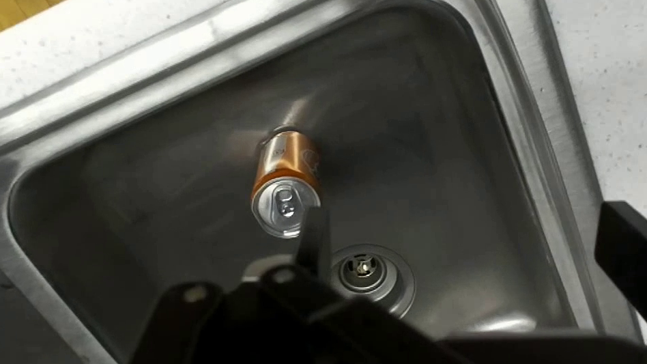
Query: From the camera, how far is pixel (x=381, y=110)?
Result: around 0.48 m
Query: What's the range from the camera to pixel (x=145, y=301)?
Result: around 0.50 m
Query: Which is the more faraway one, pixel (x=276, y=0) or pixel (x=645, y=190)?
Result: pixel (x=645, y=190)
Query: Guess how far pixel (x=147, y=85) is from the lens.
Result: around 0.33 m
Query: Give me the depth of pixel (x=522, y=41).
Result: around 0.33 m
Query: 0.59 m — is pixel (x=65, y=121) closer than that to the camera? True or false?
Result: true
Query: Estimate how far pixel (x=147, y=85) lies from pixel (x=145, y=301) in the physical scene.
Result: around 0.26 m
